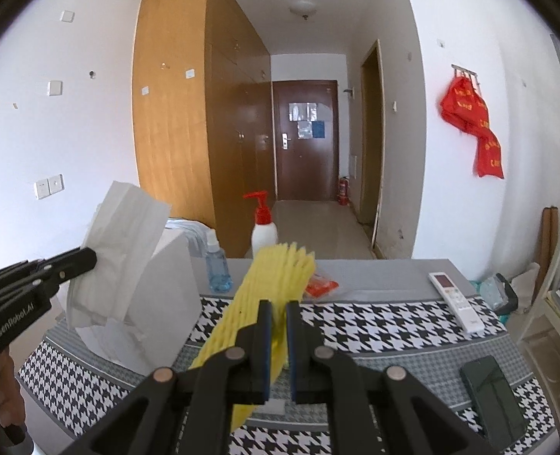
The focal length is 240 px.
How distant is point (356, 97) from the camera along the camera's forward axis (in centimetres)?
269.2

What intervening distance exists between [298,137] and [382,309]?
3620mm

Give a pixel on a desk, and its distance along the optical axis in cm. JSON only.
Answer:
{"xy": [373, 326], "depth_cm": 34.4}

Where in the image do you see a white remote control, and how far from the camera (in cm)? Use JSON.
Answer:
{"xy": [457, 301], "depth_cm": 34.1}

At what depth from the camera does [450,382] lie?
0.209 m

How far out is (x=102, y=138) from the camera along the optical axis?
1073 millimetres

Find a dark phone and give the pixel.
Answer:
[495, 399]

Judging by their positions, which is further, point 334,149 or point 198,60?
point 334,149

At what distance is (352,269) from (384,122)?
70.12 inches

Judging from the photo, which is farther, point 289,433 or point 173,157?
point 173,157

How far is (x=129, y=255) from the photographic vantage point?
172 millimetres

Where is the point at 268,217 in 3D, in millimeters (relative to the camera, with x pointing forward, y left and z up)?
(388, 19, 16)

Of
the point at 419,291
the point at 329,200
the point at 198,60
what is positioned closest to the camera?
the point at 419,291

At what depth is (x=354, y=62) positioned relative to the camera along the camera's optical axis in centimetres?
256.1

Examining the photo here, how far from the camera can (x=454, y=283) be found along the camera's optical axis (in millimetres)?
425

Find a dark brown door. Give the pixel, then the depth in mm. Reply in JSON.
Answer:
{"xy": [304, 138], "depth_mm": 3614}

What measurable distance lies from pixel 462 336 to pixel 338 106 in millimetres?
3793

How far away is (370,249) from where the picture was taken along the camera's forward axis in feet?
7.288

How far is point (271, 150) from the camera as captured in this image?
11.623ft

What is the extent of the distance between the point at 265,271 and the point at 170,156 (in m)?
1.530

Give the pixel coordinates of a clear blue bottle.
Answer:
[216, 266]

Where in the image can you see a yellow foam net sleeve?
(274, 280)

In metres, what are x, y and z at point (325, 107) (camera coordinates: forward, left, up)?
(3.390, -0.720, 1.943)
